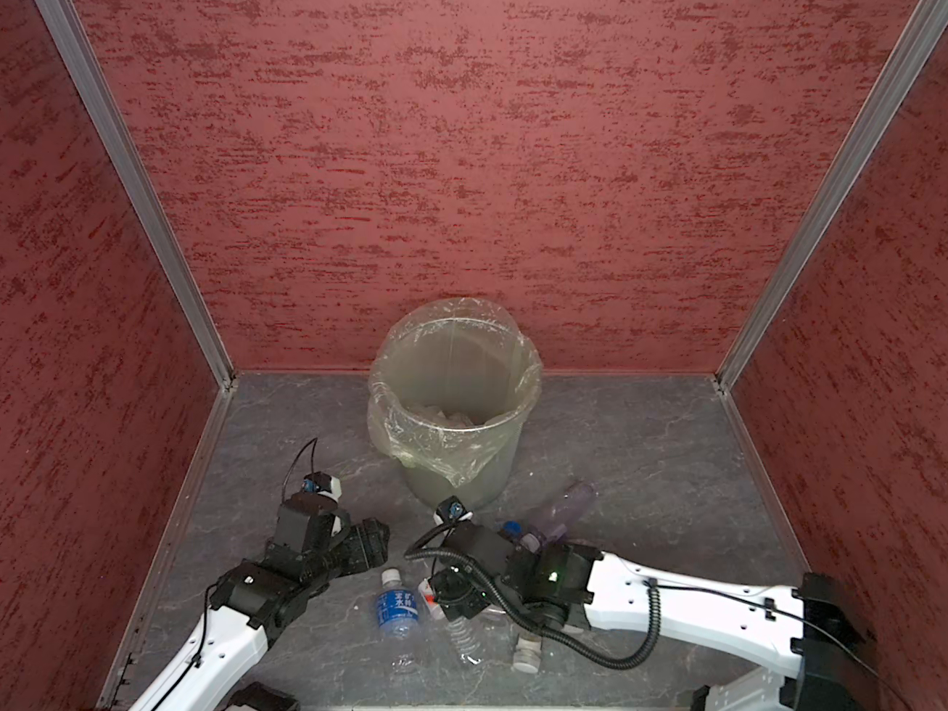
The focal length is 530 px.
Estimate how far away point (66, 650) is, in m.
0.78
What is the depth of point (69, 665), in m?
0.78
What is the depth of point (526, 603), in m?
0.55
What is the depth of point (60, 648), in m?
0.76
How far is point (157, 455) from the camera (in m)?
1.01
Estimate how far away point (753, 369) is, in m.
1.17
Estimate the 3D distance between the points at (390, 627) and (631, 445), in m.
0.62
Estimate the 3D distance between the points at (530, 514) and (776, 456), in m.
0.55
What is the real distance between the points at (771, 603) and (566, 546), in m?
0.19
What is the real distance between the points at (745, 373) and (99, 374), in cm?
129.7
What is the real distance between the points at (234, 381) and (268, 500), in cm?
37.4
